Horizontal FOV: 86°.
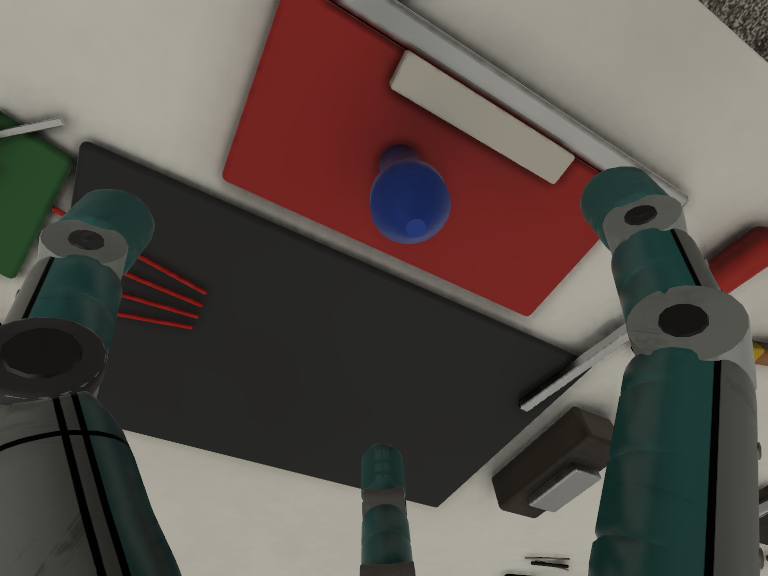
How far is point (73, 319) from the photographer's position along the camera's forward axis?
6.4 centimetres

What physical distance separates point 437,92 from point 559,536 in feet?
2.26

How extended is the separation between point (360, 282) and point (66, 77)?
0.786 ft

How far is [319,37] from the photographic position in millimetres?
242

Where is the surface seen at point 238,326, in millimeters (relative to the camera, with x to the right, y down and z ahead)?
(-130, 34, 370)

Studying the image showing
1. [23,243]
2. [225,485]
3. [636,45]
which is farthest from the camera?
[225,485]

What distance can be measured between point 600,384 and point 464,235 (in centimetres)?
26.3

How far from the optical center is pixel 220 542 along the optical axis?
1.982ft

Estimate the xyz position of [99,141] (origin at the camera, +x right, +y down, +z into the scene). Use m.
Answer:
(-0.196, -0.101, 0.286)

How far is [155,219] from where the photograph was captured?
1.014 feet

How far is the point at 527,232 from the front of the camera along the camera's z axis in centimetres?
32.2

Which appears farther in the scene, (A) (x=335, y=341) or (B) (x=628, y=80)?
(A) (x=335, y=341)

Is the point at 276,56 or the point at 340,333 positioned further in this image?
the point at 340,333

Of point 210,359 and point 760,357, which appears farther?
point 760,357

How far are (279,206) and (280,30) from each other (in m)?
0.12

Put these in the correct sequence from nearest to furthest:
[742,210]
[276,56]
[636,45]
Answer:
[276,56]
[636,45]
[742,210]

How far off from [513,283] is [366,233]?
0.434 feet

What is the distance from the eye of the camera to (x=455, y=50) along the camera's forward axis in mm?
250

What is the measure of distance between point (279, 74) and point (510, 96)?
146mm

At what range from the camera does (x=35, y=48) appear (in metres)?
0.25

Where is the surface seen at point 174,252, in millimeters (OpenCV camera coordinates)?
(-165, -28, 325)

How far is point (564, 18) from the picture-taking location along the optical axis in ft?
0.85

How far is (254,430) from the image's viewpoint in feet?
1.48
